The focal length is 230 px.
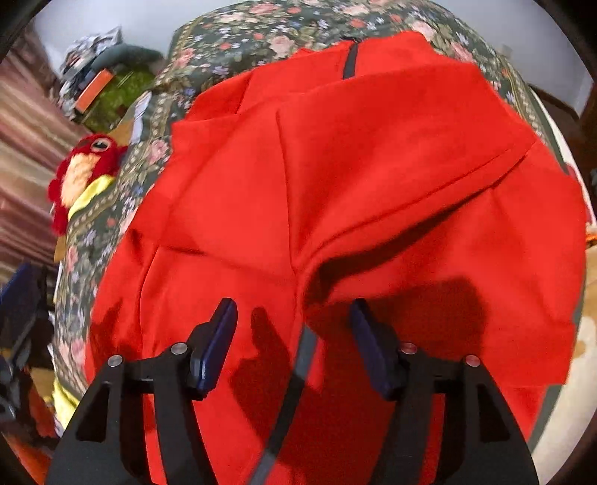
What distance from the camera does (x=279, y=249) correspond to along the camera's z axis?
0.15 metres

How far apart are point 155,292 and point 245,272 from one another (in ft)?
0.36

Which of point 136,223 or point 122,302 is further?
point 136,223

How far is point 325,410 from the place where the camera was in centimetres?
10.9

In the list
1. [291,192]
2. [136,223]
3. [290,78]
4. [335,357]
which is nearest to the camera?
[335,357]

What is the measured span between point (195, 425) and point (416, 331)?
113 mm

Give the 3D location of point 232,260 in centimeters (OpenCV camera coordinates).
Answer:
(-4.5, 1.0, 16.9)

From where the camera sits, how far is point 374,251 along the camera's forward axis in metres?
0.13

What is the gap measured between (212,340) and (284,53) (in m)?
0.44

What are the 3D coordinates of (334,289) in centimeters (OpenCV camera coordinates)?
(2.5, 2.5, 13.3)

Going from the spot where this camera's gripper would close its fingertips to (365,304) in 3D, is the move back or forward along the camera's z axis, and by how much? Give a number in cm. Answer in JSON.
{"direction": "back", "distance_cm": 2.5}

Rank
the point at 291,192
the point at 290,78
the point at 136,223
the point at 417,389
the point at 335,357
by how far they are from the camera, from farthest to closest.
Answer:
the point at 136,223, the point at 290,78, the point at 291,192, the point at 335,357, the point at 417,389

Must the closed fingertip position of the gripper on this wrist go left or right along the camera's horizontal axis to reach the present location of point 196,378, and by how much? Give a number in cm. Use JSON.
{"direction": "left", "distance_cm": 3.3}

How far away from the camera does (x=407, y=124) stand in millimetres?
132

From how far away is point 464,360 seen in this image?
6.0 centimetres

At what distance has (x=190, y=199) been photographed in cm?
20.4

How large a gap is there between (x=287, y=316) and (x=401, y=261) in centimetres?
7.8

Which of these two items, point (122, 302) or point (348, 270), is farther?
point (122, 302)

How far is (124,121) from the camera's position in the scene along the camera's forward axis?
711 mm

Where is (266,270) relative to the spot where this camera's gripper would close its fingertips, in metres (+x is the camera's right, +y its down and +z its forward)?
(-0.018, -0.020, 0.027)

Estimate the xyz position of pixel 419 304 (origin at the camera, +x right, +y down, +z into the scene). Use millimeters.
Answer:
(71, 32, 111)

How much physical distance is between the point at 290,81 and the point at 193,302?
235 millimetres

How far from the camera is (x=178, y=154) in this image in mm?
282

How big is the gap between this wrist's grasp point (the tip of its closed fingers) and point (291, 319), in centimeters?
1.6

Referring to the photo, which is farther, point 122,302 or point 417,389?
point 122,302

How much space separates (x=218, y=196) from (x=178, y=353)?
0.14m

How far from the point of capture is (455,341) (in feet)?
0.31
